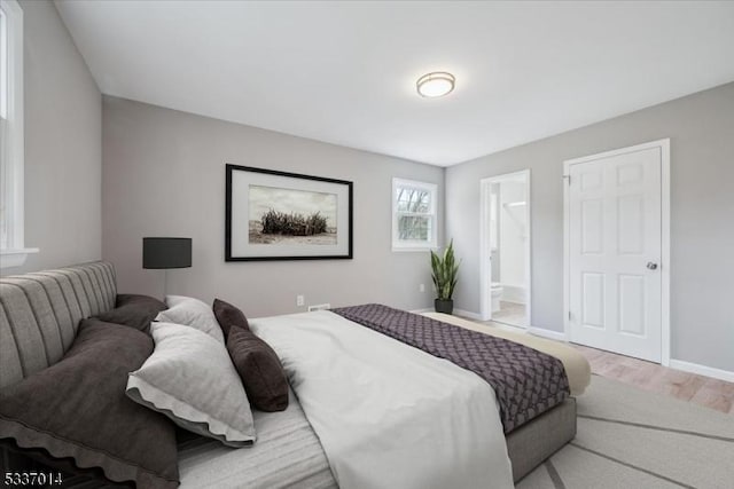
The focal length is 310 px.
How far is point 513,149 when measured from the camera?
167 inches

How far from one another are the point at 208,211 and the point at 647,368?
4655mm

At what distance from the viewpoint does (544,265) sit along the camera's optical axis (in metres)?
3.91

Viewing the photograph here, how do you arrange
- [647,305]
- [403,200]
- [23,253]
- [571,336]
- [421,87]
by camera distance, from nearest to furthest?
[23,253]
[421,87]
[647,305]
[571,336]
[403,200]

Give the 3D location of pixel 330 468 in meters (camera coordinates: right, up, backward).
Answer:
(-0.11, -0.68, -0.93)

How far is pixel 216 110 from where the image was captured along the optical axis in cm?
316

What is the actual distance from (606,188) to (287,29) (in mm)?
3516

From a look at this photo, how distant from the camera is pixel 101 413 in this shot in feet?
2.56

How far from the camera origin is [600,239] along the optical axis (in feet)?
11.2

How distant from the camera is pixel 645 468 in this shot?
156 cm

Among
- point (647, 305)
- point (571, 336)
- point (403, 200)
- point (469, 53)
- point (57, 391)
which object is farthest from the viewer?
point (403, 200)

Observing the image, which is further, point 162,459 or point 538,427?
point 538,427

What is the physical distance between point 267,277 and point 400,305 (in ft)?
6.96

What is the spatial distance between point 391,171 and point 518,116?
192 centimetres

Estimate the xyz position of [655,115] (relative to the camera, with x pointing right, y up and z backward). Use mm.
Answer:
(2841, 1277, -3018)

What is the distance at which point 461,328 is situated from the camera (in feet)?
7.34

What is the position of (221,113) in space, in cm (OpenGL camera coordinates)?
(-153, 138, -324)

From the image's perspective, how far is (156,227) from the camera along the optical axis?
10.1 feet

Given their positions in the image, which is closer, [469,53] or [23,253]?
[23,253]

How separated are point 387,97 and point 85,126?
245 cm

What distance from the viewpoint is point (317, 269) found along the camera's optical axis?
4.01 meters

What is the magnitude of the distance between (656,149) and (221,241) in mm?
4567

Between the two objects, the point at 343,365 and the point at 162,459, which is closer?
the point at 162,459
